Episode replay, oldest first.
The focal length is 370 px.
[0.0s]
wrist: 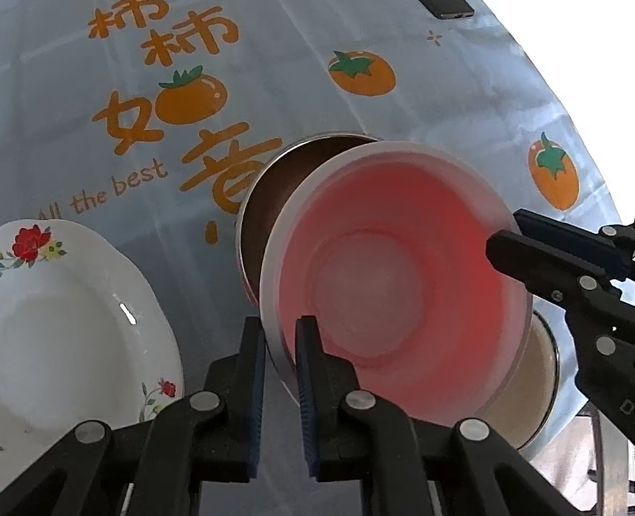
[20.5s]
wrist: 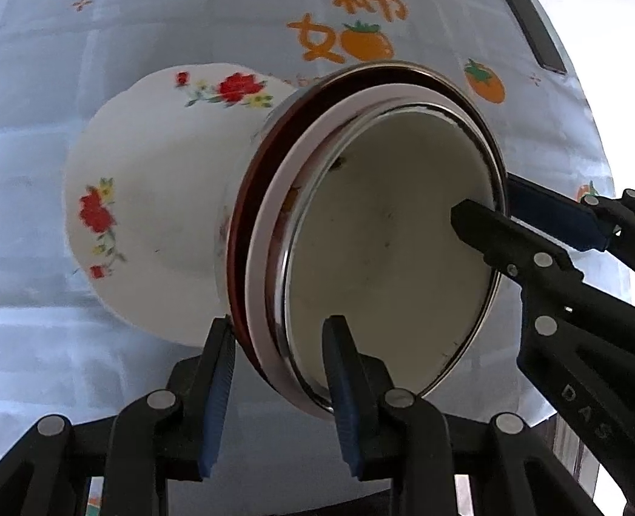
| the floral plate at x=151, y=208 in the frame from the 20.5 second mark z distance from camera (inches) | 9 |
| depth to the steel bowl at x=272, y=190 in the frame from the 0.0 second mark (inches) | 8 |
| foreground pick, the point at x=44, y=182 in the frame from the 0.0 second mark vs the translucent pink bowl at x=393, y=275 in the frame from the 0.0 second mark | translucent pink bowl at x=393, y=275 in the frame from the 0.0 second mark |
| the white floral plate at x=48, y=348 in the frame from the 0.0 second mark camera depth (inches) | 7 |
